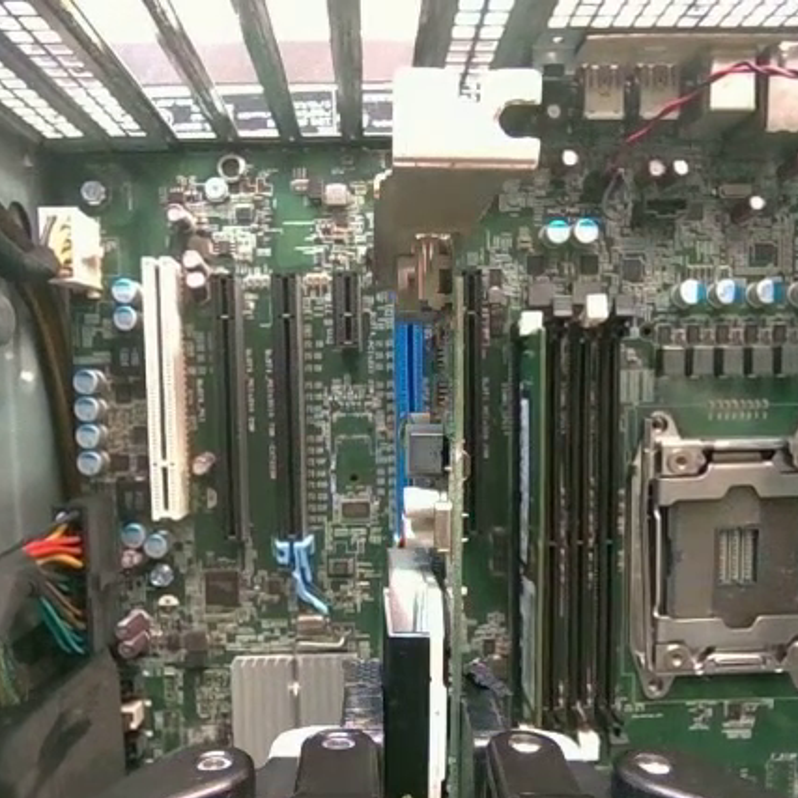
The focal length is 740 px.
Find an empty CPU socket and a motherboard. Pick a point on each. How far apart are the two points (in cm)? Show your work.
Empty CPU socket: at (737, 563), depth ~ 25.9 cm
Motherboard: at (350, 484), depth ~ 25.6 cm
Offset across the image ~ 14.0 cm
Depth offset = 25.9 - 25.6 = 0.3 cm
Straight-line distance = sqrt(offset across the image**2 + depth offset**2) = sqrt(14.0**2 + 0.3**2) = 14.0 cm
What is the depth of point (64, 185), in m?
0.24
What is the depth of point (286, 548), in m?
0.24
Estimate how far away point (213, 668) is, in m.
0.26
